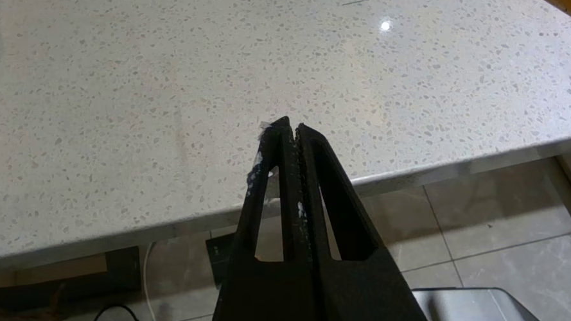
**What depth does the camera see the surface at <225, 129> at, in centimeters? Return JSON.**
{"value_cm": 30.1}

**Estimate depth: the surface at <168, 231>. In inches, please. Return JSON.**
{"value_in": 11.1}

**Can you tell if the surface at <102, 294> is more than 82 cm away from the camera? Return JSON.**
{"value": true}

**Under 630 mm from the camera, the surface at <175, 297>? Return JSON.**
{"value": false}

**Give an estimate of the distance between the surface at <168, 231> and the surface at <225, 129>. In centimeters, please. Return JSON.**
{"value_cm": 8.2}

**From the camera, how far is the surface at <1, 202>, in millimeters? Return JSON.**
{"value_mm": 270}

